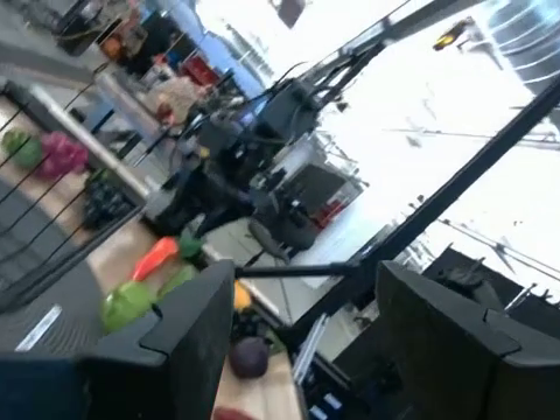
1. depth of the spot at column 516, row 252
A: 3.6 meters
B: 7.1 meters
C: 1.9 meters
A: 3.6 meters
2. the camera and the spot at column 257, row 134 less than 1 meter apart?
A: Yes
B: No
A: Yes
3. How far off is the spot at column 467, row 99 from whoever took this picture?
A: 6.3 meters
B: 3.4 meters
B: 3.4 meters
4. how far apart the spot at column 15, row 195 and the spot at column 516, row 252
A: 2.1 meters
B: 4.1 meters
B: 4.1 meters
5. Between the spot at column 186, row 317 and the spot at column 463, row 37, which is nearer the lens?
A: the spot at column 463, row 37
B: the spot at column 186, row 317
B: the spot at column 186, row 317
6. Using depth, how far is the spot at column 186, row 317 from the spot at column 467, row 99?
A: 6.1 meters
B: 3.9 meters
B: 3.9 meters
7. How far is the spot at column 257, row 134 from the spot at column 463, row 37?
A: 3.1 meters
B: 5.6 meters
A: 3.1 meters
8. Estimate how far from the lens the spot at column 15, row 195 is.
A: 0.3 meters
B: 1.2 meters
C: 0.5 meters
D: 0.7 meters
C: 0.5 meters
